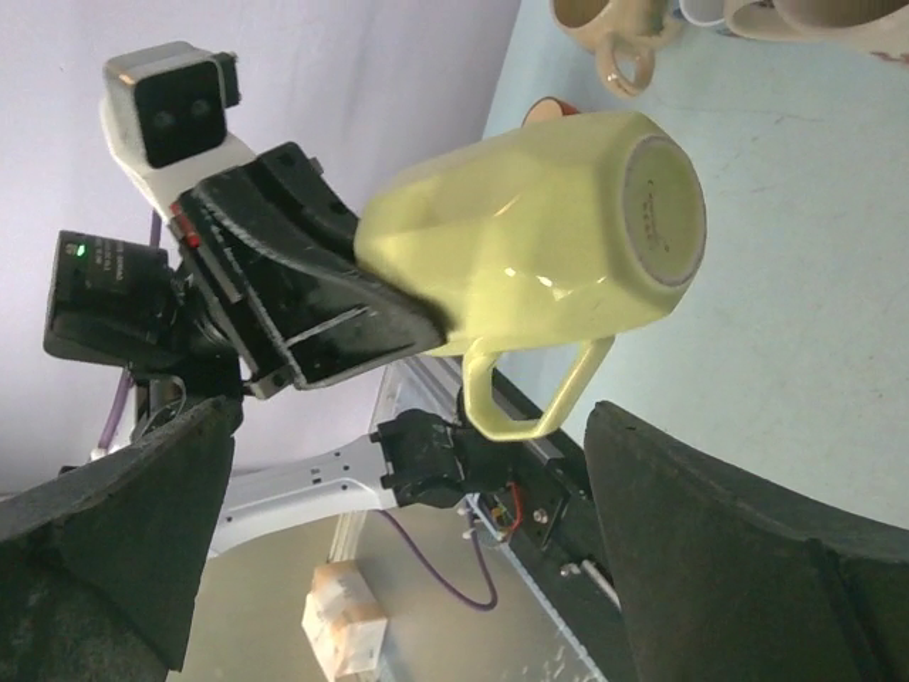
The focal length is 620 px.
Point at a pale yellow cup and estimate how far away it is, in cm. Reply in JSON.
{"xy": [536, 230], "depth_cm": 18.4}
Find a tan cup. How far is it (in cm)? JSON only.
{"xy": [619, 29], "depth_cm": 45.8}
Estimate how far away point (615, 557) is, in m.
0.126
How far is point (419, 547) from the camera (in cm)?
81.6
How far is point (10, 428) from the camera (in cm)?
74.1
